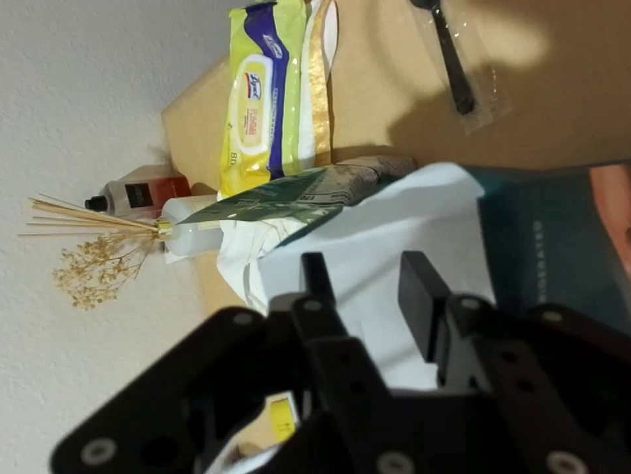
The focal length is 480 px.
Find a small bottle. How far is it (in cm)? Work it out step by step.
Position in the image: (190, 239)
Edge pixels: (187, 197), (194, 255)
Span in the image = sqrt((194 - 187)^2 + (255 - 197)^2) = 58 px
Physical span ≈ 7.7 cm
Distance from the camera = focal length * physical span / span in the image = 480 * 7.7 / 58 = 63.7 cm
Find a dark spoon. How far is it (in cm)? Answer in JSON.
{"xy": [462, 93], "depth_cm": 39.9}
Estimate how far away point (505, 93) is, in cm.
37.4
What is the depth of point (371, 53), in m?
0.463
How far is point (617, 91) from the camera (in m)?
0.321
